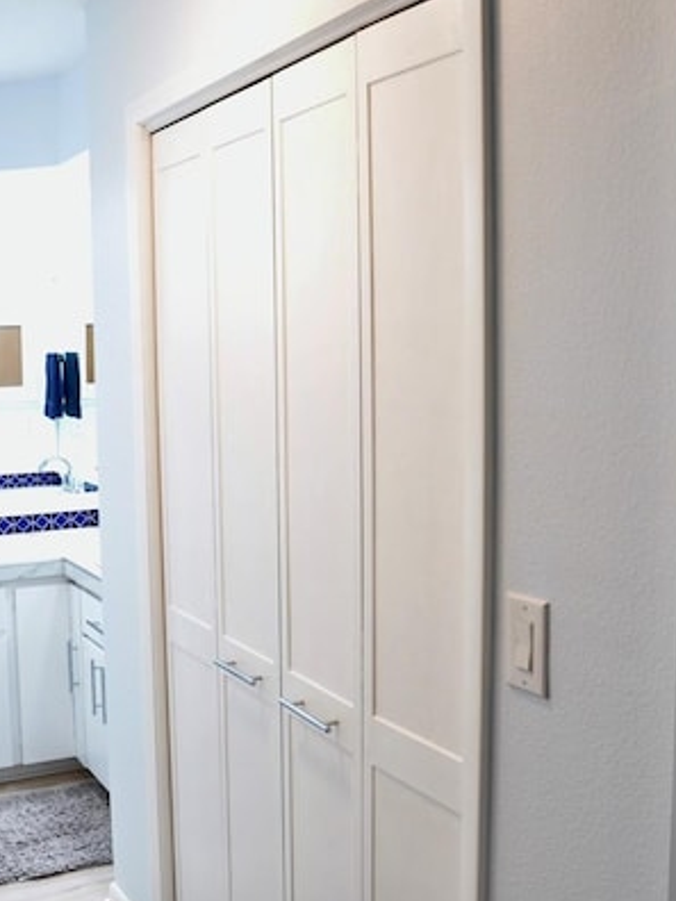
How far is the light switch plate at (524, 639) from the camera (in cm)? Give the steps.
Opposite edges: (526, 595), (526, 692)
Actual size ≈ 11.6 cm
Size in pixels = 692 − 595 = 97 px
Focal length ≈ 1120 px
Depth = focal length × actual size / size in pixels = 1120 × 11.6 / 97 = 133.9 cm
